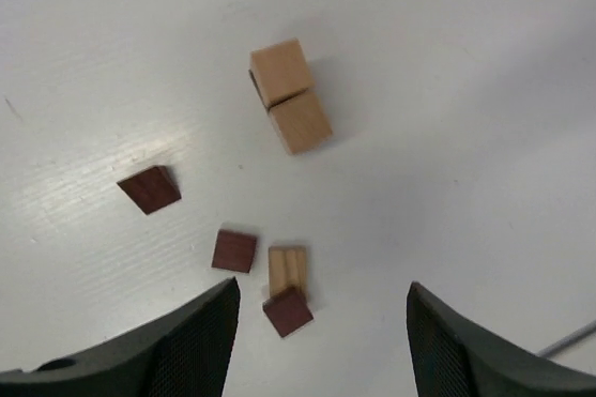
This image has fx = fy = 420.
If you counted objects on each side of the photo's vertical midline, which side's count, left or right, would leave out the brown cube at (151, 189)?
right
To separate the dark block at (287, 310) from the brown cube at (151, 189) by inserting the gripper between them, on which side of the brown cube at (151, 189) does it enter in the image, right or left?
right
